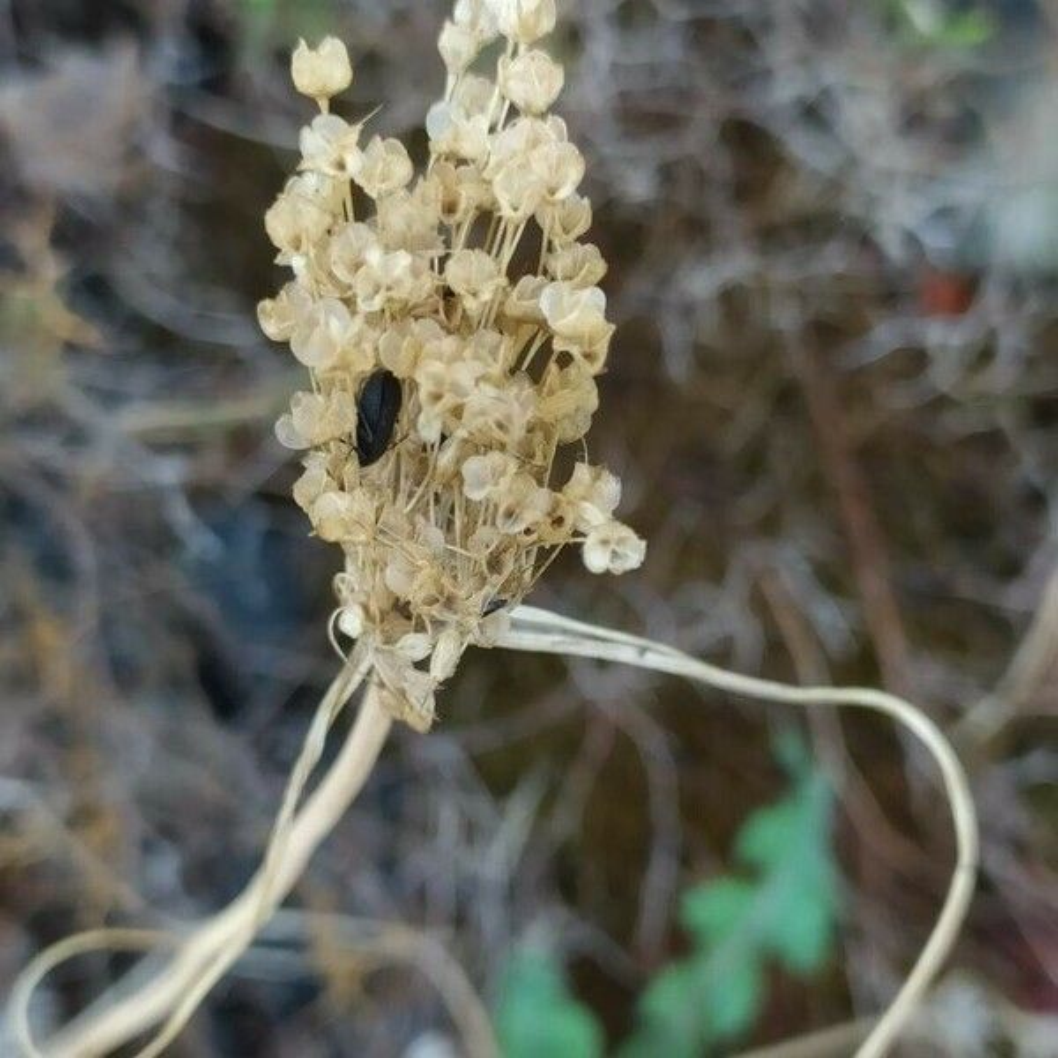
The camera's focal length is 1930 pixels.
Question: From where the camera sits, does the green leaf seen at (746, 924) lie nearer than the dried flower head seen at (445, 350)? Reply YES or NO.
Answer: NO.

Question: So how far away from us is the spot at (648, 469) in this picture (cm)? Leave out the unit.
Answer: 24.2

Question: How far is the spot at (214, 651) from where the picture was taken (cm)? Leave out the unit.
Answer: 23.0

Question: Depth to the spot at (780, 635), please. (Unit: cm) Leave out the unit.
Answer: 24.7

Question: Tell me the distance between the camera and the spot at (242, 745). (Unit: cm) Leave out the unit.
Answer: 22.7

